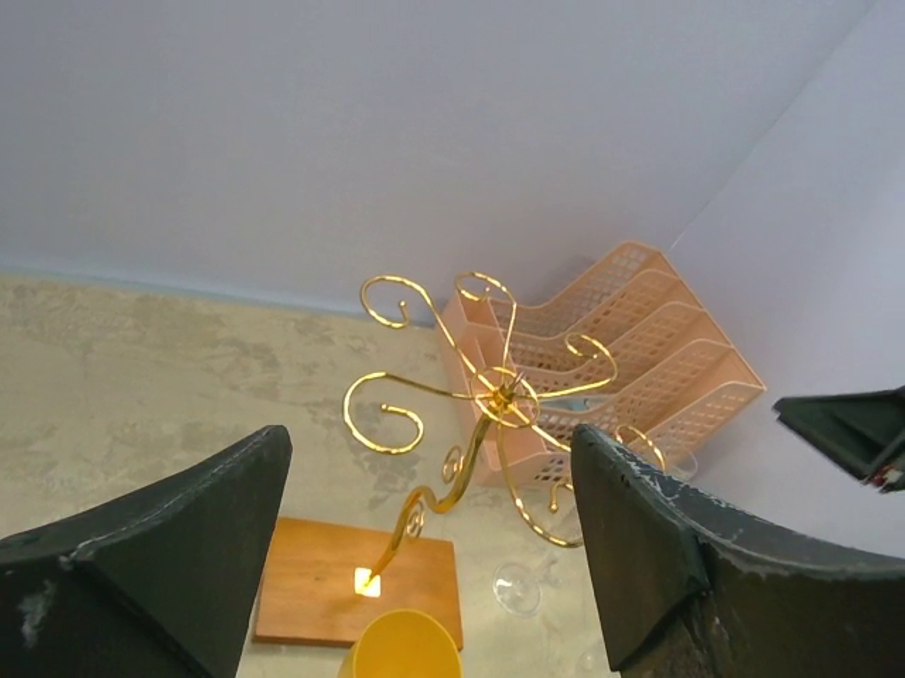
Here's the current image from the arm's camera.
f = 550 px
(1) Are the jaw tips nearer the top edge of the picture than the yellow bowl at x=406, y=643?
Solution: Yep.
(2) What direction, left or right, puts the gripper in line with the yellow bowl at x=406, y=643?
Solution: To grasp the yellow bowl at x=406, y=643, the jaws have to slide left.
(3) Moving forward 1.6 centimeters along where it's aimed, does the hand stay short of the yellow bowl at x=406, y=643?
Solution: Yep.
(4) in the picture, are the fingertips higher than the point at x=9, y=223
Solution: Nope.
